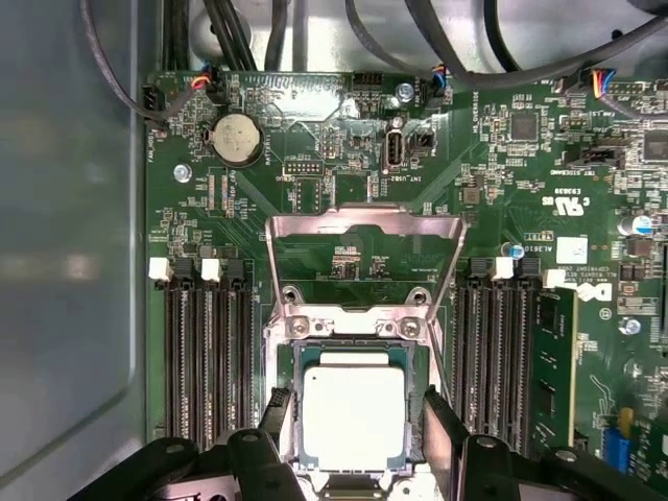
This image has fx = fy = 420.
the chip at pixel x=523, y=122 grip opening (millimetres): 12
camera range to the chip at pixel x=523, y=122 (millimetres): 176
